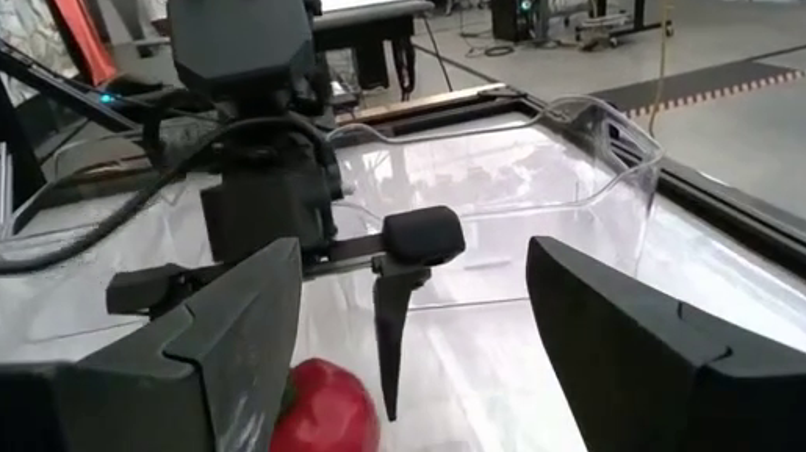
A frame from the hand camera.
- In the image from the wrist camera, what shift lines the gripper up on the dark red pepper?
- 0.031 metres left and 0.143 metres down, then it's aligned.
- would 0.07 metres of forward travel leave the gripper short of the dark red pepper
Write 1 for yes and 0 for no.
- 1
